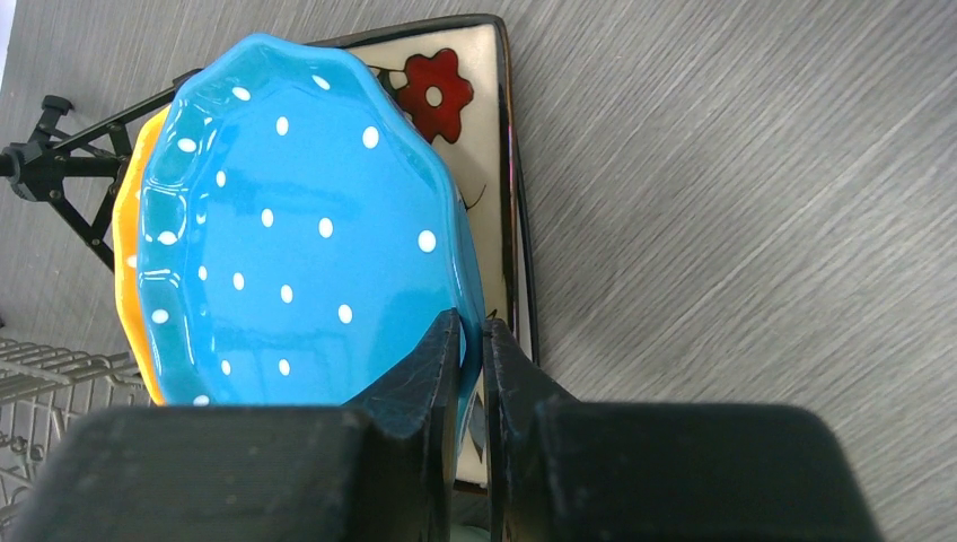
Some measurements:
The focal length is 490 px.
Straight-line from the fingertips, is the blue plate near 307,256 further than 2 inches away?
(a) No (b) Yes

b

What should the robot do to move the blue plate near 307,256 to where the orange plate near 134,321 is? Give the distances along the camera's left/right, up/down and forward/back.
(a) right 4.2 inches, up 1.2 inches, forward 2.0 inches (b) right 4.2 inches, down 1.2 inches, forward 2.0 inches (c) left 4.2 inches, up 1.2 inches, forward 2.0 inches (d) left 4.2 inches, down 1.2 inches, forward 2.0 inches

d

